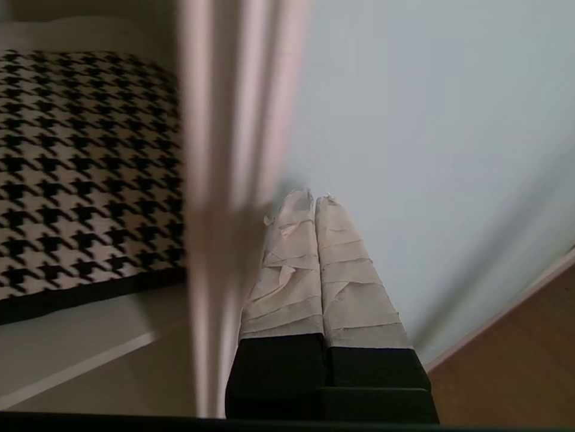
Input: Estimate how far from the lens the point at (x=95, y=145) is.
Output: I'd estimate 33.5 cm.
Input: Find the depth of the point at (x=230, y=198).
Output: 15.7 cm.
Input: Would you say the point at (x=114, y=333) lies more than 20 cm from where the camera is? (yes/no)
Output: Yes.
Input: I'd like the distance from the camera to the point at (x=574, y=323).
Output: I'd say 116.1 cm.
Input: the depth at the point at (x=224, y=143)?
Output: Roughly 13.8 cm from the viewpoint.
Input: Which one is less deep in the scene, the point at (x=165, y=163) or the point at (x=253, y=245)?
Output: The point at (x=253, y=245) is closer.
